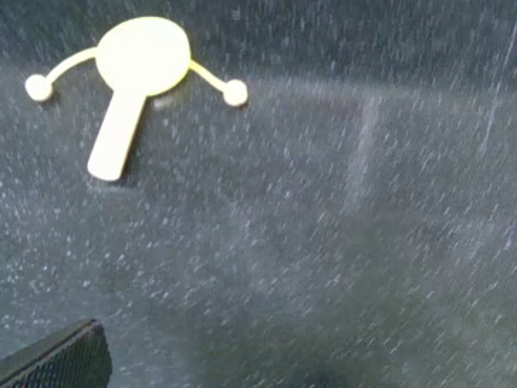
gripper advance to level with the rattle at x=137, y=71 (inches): 6.3
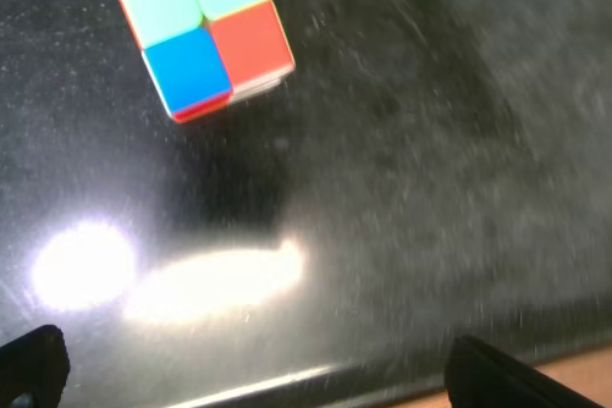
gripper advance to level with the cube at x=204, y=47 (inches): 3.1
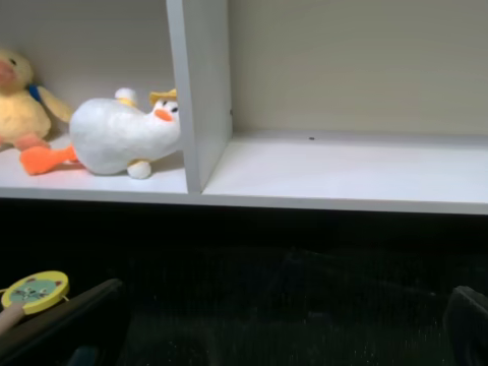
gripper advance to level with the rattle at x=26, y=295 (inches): 5.1
